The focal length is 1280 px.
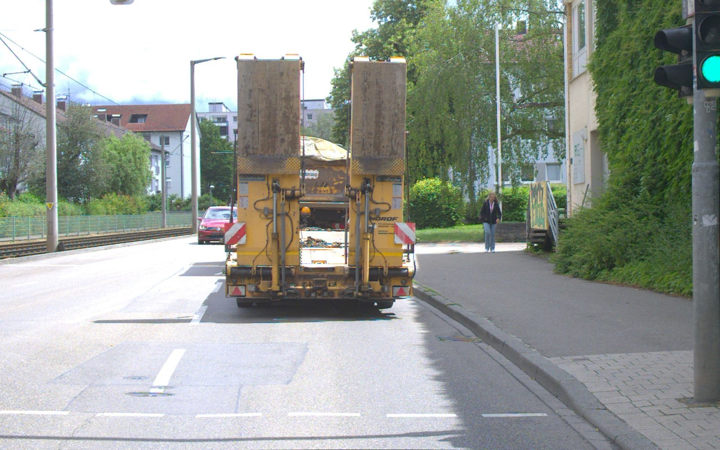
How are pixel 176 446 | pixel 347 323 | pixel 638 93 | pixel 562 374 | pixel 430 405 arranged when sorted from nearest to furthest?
pixel 176 446
pixel 430 405
pixel 562 374
pixel 347 323
pixel 638 93

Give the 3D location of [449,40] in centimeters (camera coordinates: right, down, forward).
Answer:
(361, -701, 5041)

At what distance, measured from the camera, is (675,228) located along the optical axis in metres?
21.7

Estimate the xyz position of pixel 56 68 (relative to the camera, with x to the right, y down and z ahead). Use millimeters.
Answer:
(-9470, -4746, 40472)

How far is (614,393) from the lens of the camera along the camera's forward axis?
32.9 feet

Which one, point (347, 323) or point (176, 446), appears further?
point (347, 323)

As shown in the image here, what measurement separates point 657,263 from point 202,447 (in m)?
13.6

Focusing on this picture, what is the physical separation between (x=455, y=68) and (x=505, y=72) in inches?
74.8

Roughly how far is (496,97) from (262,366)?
131ft

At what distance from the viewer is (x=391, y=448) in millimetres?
8312

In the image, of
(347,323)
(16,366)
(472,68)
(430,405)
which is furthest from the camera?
(472,68)

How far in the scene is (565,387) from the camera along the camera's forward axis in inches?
413

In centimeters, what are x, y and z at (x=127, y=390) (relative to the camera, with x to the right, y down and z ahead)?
(-195, 144, 1090)

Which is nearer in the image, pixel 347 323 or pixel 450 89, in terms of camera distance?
pixel 347 323

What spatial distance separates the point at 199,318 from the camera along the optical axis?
17.9m

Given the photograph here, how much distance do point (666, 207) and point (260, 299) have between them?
8.60 metres

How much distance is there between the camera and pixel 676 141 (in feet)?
71.9

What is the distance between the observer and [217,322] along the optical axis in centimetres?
1731

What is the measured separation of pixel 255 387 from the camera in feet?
36.7

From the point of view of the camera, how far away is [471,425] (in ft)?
30.5

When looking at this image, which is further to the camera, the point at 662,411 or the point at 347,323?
the point at 347,323

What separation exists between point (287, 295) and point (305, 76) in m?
2.81

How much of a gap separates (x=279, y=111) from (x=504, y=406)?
7245 mm
